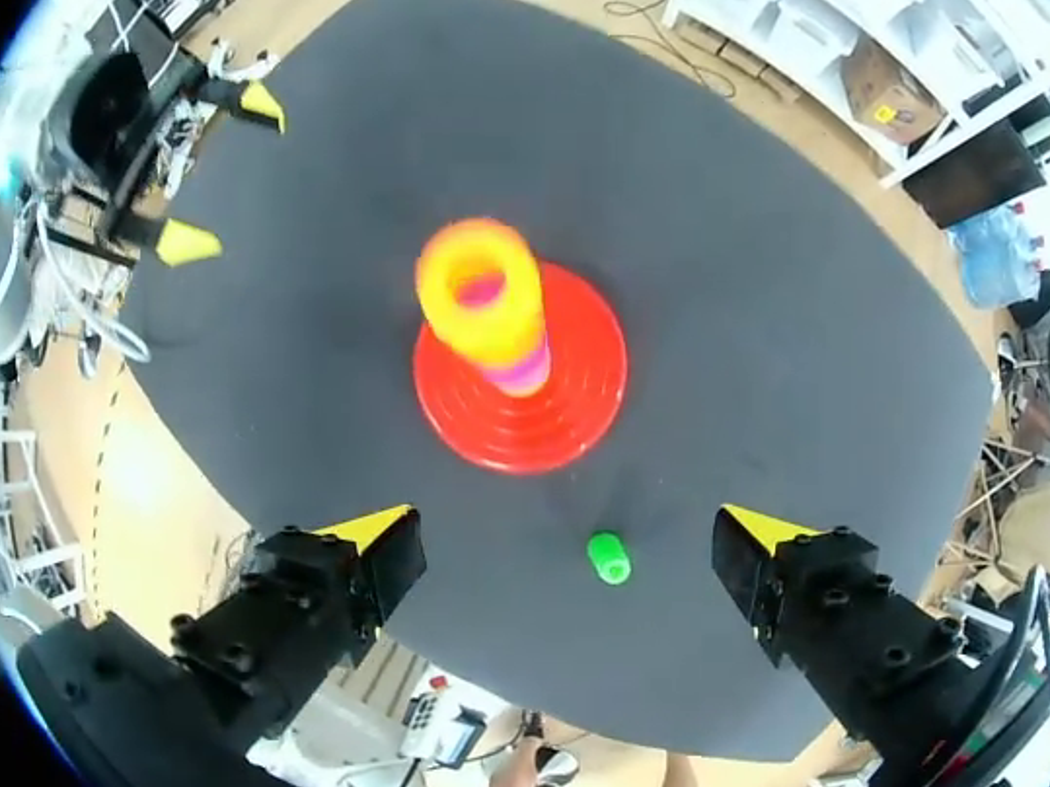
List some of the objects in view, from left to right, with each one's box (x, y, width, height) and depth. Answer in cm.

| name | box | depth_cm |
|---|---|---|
| red plate | [413, 261, 214, 214] | 30.9 |
| green cylinder | [586, 530, 45, 54] | 28.3 |
| cardboard box | [676, 18, 51, 37] | 114.4 |
| cardboard box | [719, 41, 47, 37] | 113.2 |
| cardboard box | [760, 66, 43, 37] | 113.0 |

